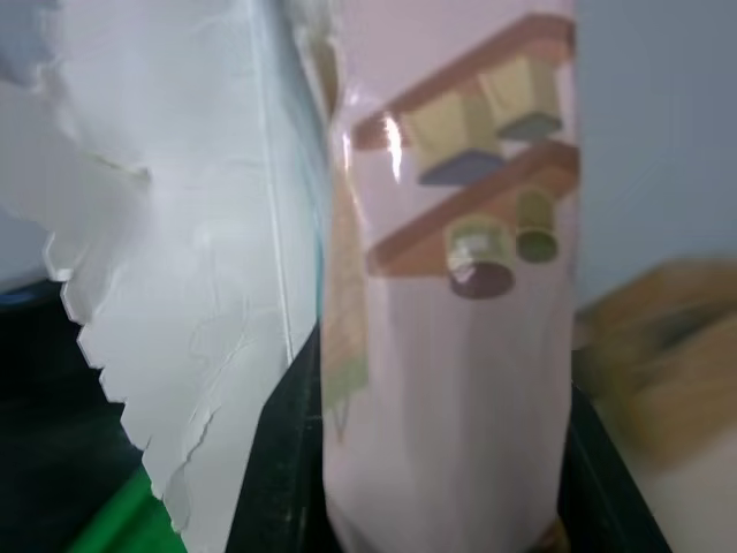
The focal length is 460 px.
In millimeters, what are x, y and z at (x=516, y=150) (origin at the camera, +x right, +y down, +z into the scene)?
(22, -19, 67)

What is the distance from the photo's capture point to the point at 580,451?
2.87 inches

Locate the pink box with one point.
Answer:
(462,289)

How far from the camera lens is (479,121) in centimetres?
6.7

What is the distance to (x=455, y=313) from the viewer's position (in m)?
0.065

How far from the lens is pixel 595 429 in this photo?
0.245 ft

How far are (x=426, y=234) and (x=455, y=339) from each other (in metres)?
0.016

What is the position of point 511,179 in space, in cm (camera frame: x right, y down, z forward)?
(2.1, -1.5, 6.7)

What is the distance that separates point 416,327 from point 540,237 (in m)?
0.023

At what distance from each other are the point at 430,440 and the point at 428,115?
4.8cm

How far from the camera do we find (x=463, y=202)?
0.218ft

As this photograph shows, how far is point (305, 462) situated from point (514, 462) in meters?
0.031

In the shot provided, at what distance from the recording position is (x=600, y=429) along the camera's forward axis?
75 millimetres

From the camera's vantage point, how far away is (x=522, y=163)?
6.7 centimetres

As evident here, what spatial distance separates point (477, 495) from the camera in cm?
6.6
